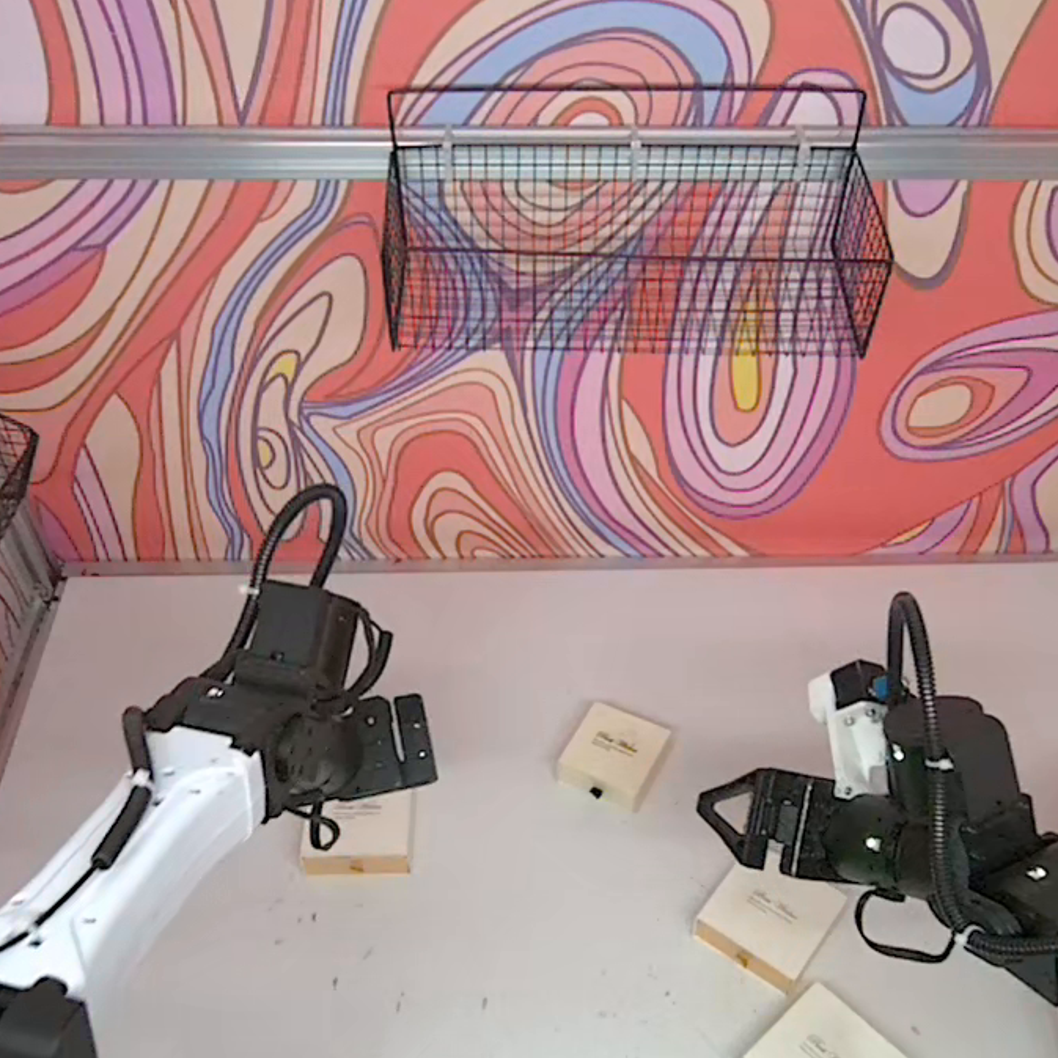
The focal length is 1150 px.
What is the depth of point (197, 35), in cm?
86.3
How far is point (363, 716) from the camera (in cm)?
80.0
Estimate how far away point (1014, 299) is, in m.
1.037
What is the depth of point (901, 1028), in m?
0.900
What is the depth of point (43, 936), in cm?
47.8
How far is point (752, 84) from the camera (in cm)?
89.9
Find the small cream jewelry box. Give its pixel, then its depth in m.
(610, 755), 1.028 m
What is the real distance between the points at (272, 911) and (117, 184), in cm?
61.3
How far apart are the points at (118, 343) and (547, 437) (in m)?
0.411
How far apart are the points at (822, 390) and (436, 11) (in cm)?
48.6
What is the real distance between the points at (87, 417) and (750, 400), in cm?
64.1
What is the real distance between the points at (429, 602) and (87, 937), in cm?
78.5
